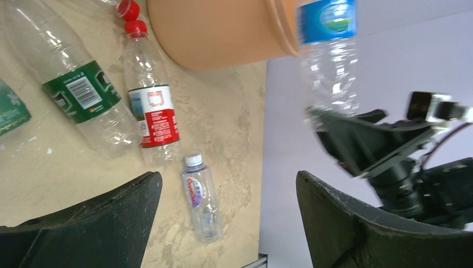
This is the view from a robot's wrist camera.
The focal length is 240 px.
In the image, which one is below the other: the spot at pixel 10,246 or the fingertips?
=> the spot at pixel 10,246
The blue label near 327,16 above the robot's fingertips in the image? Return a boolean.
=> true
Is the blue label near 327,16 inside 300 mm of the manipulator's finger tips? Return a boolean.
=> true
